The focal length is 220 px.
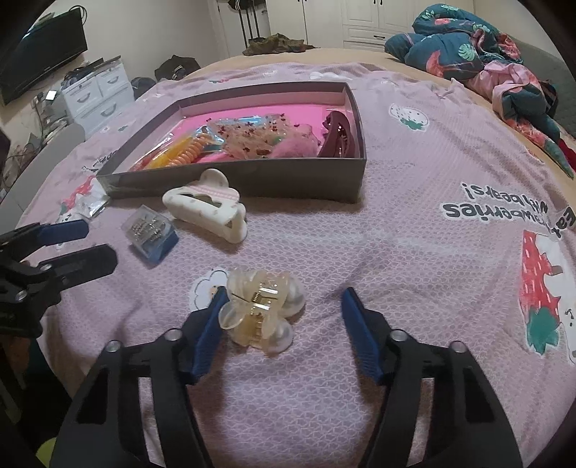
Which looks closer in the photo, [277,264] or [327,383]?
[327,383]

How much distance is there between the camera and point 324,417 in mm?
74

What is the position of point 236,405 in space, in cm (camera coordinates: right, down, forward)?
(-2.4, 8.2, 8.1)

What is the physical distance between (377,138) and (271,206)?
0.146m

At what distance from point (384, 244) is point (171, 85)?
0.841m

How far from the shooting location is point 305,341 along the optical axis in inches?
4.01

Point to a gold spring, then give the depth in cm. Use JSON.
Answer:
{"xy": [260, 309], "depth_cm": 9.8}

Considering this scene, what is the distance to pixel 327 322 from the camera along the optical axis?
0.107 m

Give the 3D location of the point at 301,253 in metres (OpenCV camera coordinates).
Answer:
(0.010, 0.011, 0.140)

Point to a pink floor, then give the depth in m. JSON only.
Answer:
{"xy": [202, 119], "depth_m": 0.314}

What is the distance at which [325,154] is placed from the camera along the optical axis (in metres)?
0.173

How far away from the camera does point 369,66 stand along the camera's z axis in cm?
42.1

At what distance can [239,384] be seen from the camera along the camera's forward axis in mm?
89

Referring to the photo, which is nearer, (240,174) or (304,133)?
(240,174)

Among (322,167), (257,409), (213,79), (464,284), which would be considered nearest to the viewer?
(257,409)

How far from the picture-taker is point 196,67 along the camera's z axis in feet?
5.329

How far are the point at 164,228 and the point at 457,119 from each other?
421mm

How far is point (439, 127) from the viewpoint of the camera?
8.54 inches

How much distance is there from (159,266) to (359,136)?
0.624 ft
